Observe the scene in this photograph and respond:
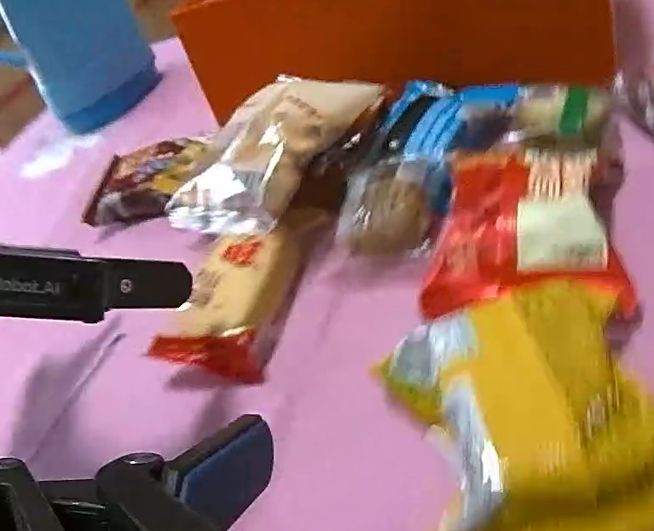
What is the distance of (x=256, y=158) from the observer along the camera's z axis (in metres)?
0.31

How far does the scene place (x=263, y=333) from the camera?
283 mm

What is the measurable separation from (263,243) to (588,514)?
0.651 ft

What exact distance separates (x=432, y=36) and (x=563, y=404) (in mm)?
264

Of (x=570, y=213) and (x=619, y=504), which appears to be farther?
(x=570, y=213)

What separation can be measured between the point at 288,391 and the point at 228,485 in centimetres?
14.8

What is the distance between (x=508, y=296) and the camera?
0.20 metres

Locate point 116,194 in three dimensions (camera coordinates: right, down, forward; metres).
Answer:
(-0.143, -0.046, 0.411)

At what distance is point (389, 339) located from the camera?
10.21 inches

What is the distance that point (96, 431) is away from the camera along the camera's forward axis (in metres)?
0.28

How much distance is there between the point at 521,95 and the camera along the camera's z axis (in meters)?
0.33

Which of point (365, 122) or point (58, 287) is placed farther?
point (365, 122)

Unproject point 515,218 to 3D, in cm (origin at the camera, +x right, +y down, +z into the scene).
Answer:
(7.4, -1.9, 24.3)

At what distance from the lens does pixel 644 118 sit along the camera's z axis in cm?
29.1

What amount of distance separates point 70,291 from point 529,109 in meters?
0.24

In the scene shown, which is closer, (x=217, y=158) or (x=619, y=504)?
(x=619, y=504)

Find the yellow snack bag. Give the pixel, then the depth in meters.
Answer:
[540, 430], 0.152 meters

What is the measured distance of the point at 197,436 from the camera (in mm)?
258
